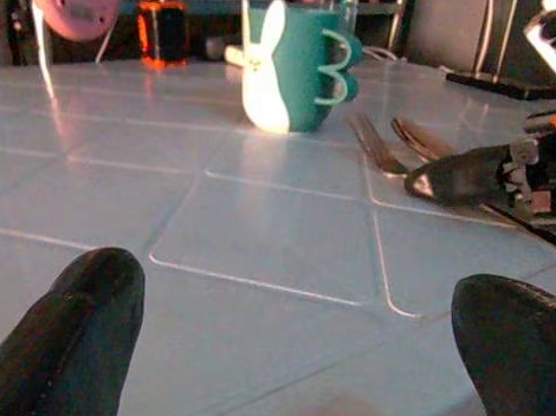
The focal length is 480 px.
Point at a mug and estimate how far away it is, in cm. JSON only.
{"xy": [293, 79], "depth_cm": 37.4}
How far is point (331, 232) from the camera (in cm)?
25.8
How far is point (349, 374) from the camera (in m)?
0.17
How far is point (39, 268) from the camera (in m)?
0.21
